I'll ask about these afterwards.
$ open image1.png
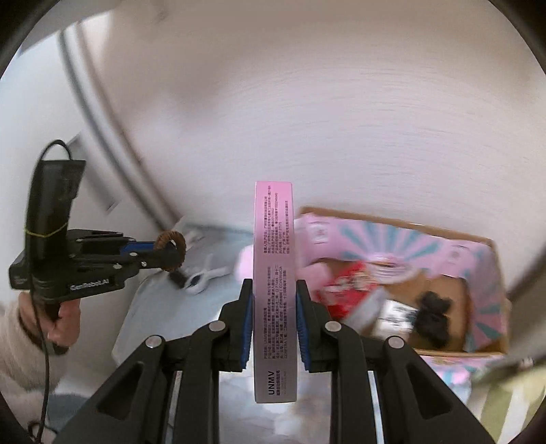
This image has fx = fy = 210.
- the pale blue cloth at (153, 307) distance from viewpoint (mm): 438
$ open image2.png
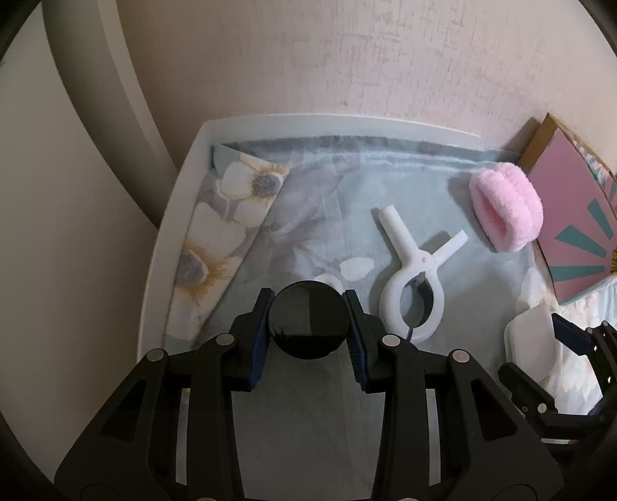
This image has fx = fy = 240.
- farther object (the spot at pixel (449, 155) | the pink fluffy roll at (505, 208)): spot at pixel (449, 155)
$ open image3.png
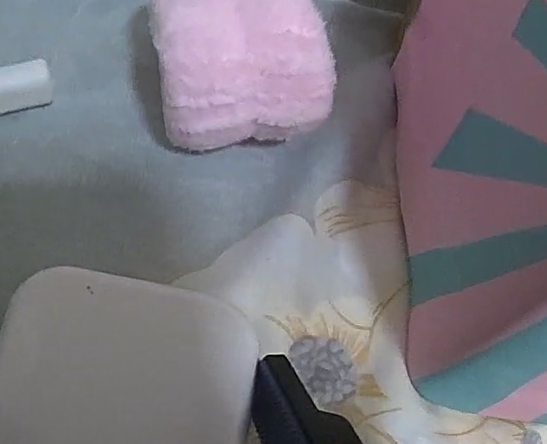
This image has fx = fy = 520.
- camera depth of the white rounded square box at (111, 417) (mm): 103
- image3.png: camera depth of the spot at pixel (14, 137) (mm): 157
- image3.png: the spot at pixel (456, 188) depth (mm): 141
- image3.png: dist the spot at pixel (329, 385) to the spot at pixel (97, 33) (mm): 158
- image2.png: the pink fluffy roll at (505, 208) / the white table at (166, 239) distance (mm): 237
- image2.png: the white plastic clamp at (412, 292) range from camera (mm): 133
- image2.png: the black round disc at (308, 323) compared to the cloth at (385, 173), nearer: black round disc
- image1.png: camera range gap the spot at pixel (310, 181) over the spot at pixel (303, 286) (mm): 220
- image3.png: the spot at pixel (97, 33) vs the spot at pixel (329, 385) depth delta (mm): 52
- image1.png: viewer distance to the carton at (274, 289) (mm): 104
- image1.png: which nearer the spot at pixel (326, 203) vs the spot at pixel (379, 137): spot at pixel (379, 137)
